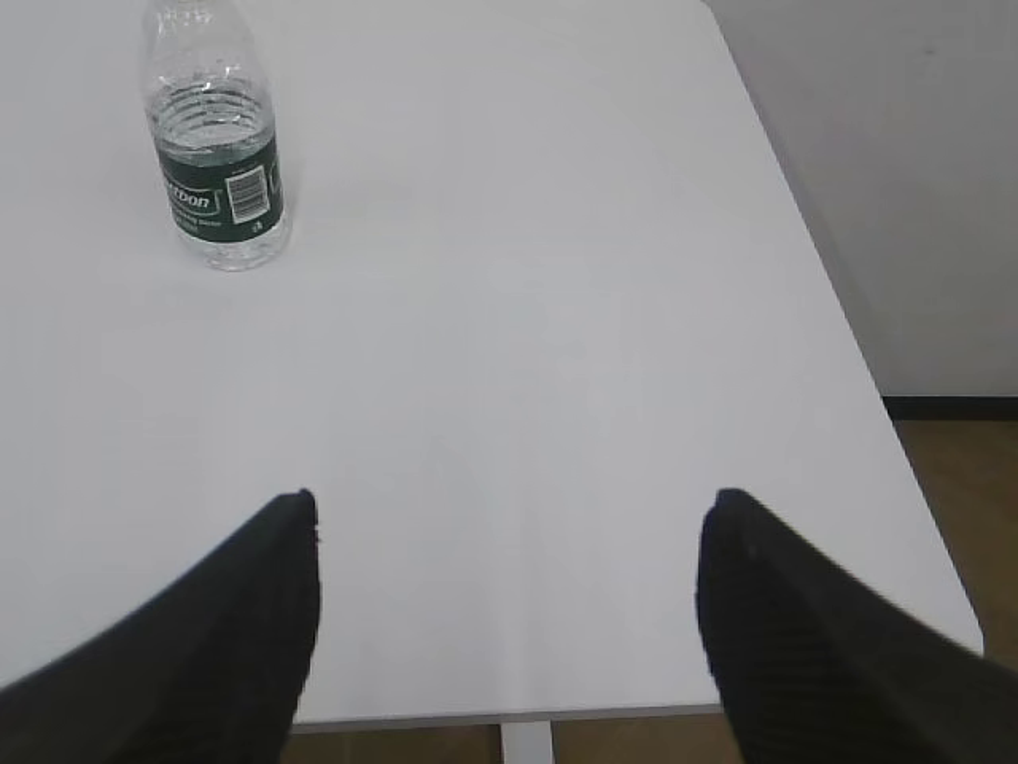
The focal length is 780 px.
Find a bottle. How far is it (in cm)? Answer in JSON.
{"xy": [202, 75], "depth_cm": 35.5}
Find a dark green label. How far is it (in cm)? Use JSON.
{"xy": [225, 202], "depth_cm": 39.4}
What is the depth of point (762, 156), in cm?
56.8
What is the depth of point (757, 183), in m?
0.55
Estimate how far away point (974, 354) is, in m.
1.19
